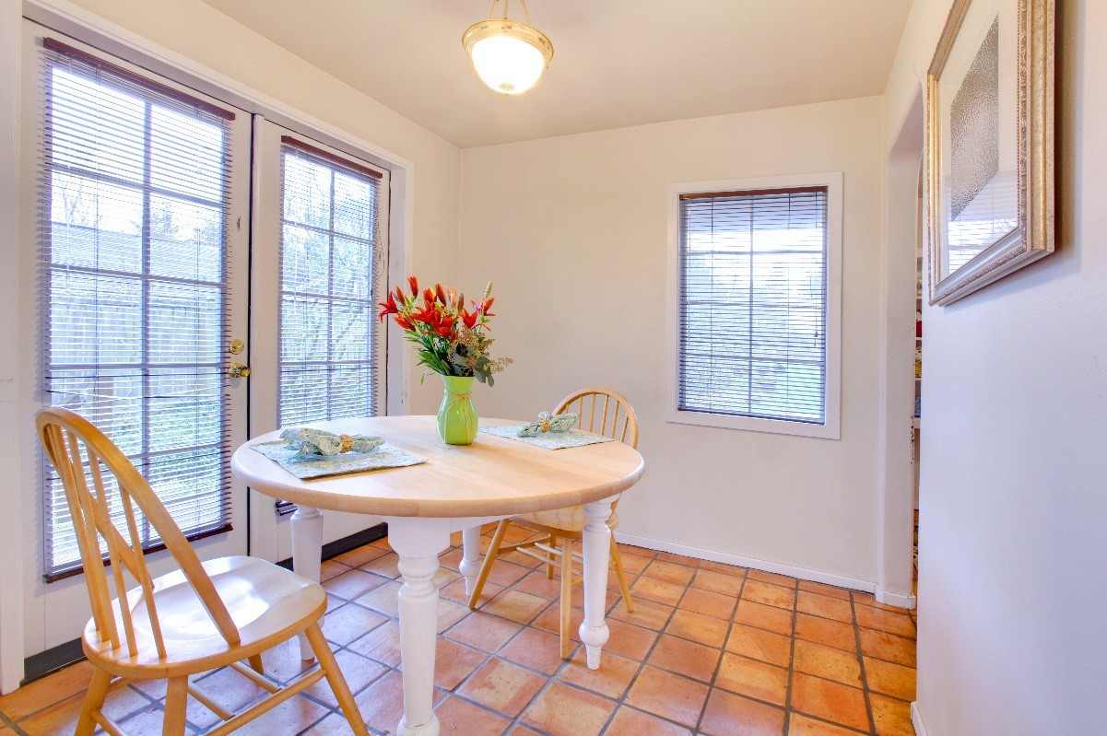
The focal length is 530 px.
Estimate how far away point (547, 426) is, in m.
1.96
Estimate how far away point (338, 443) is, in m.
1.46
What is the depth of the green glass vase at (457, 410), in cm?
169.8
